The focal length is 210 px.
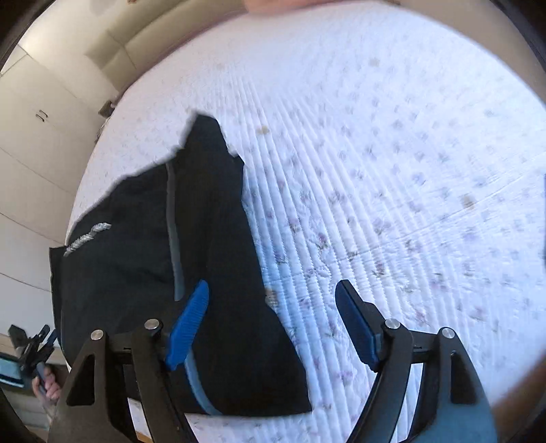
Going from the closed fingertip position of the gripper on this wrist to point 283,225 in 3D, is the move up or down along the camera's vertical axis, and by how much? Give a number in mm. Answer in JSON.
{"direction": "up", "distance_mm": 40}

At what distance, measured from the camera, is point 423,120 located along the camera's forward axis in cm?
21.8

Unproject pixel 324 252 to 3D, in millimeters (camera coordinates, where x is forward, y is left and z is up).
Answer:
(212, -55, -25)

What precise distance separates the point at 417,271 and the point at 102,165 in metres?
1.015

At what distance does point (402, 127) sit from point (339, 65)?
229 mm

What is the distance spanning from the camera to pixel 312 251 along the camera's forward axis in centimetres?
21.8

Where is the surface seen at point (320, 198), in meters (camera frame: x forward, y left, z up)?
(0.237, -0.057, 0.035)

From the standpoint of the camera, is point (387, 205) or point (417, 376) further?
point (387, 205)

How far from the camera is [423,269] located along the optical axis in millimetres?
164

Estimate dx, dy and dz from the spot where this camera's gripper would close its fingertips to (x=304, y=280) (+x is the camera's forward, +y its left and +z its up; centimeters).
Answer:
(7.9, -3.3, -1.7)

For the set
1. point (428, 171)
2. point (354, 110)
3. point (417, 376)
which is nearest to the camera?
point (417, 376)

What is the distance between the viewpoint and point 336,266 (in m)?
0.201

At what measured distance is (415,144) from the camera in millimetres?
212

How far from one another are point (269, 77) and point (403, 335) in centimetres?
51.5

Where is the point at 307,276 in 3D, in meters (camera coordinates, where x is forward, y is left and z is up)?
(0.209, -0.038, -0.050)

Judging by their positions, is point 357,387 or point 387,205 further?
point 387,205

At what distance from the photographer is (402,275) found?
171 mm

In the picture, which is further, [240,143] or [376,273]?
[240,143]

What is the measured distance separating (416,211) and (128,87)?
188.9cm

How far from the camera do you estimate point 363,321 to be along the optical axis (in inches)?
2.97

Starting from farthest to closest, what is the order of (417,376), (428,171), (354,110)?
(354,110) > (428,171) > (417,376)

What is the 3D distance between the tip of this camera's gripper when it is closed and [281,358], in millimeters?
91

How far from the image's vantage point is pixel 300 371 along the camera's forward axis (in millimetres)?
163

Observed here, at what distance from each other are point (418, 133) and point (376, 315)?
0.885 ft

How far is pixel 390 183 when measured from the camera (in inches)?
8.22

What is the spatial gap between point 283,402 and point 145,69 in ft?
6.067

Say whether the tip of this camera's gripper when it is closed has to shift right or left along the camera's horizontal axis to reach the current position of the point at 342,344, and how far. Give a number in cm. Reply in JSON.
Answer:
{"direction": "right", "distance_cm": 6.7}
